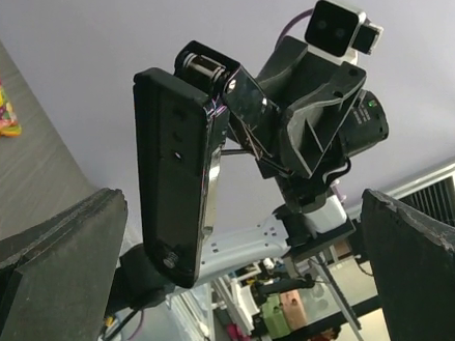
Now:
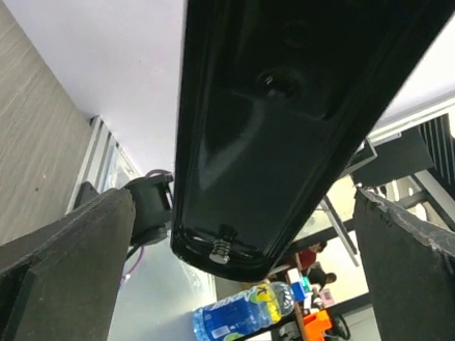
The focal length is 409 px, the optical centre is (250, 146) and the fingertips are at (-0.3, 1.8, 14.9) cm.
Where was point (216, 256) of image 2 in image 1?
[167, 261]
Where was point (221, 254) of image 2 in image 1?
[170, 260]
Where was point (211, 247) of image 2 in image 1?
[167, 255]
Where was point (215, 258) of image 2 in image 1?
[166, 263]
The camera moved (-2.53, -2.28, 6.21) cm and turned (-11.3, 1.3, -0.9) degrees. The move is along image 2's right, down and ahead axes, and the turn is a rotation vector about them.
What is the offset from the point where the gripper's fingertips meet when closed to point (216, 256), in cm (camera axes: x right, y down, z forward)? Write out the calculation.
In image 1: (167, 261)
Lens distortion: small
Without the rotation = (167, 261) rotated by (11.3, -1.3, 0.9) degrees = (159, 177)
Disparity in y = 177 − 256 = -79 px
Pixels from centre = 177 − 146 = 31 px
Depth = (focal length × move down − pixels from centre × move ahead) ÷ disparity = (409 × (-2.28) − 31 × 6.21) ÷ (-79) = (-932.52 − 192.51) ÷ (-79) = -1125.03 ÷ (-79) = 14.2 cm
Right of the camera = (x − centre x) × depth ÷ focal length = (216 − 250) × 14.2 ÷ 409 = -1.2 cm
Down from the camera = (y − centre y) × depth ÷ focal length = (256 − 146) × 14.2 ÷ 409 = 3.8 cm
From the fingertips = (right, down, depth) − fingertips = (-1.2, 3.8, 14.2) − (-0.3, 1.8, 14.9) = (-0.9, 2.0, -0.7) cm
Between the fingers? yes
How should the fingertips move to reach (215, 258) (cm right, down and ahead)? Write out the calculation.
In image 1: (166, 263)
Lens distortion: small
Without the rotation = (166, 263) rotated by (11.3, -1.3, 0.9) degrees = (158, 178)
Disparity in y = 178 − 258 = -80 px
Pixels from centre = 178 − 146 = 32 px
Depth = (focal length × move down − pixels from centre × move ahead) ÷ disparity = (409 × (-2.28) − 32 × 6.21) ÷ (-80) = (-932.52 − 198.72) ÷ (-80) = -1131.24 ÷ (-80) = 14.1 cm
Right of the camera = (x − centre x) × depth ÷ focal length = (215 − 250) × 14.1 ÷ 409 = -1.2 cm
Down from the camera = (y − centre y) × depth ÷ focal length = (258 − 146) × 14.1 ÷ 409 = 3.9 cm
From the fingertips = (right, down, depth) − fingertips = (-1.2, 3.9, 14.1) − (-0.3, 1.8, 14.9) = (-0.9, 2.1, -0.8) cm
Between the fingers? yes
